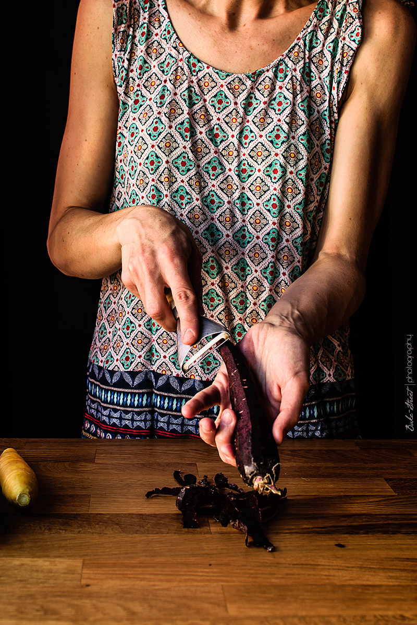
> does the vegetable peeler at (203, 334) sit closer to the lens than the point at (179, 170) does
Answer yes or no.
yes
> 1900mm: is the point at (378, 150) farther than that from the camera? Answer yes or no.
no
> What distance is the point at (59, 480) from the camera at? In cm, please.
107.8cm
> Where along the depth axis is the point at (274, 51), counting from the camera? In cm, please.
131.6cm
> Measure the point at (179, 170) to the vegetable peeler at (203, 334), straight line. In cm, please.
33.1cm
